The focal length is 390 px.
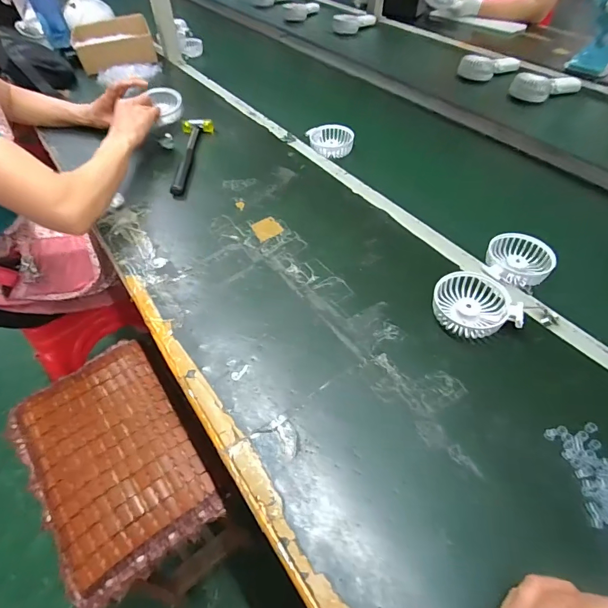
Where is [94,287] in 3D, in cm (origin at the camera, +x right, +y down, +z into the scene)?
(-42.6, -3.3, 80.2)

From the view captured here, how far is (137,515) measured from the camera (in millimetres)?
538

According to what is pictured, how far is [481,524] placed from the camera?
36.6cm

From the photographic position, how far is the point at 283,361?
1.586 ft

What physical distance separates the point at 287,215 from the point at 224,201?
0.401 feet

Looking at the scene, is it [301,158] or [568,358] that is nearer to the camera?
[568,358]

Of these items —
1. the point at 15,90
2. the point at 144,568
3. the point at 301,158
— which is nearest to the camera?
the point at 144,568

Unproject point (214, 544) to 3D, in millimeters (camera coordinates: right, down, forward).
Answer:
(-197, 526, 863)

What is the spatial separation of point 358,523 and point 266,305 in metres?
0.287

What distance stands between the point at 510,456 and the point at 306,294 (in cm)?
30.2

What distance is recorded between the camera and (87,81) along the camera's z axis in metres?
1.073

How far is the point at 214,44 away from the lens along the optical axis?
2.207 metres

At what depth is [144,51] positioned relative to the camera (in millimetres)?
1087

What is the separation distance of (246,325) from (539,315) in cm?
37.4

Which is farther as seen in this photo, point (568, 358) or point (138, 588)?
point (138, 588)

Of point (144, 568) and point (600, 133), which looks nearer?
point (144, 568)

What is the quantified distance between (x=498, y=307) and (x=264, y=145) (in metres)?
0.552

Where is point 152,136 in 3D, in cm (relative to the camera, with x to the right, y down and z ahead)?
(-31.2, -34.5, 81.2)

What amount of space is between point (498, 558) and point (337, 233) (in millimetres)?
455

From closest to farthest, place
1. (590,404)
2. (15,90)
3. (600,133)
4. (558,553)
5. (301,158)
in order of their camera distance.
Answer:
(558,553), (590,404), (301,158), (15,90), (600,133)

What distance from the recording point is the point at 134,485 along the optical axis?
56.5 centimetres

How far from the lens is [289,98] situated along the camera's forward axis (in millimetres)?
2347

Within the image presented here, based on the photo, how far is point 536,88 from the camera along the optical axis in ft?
3.091
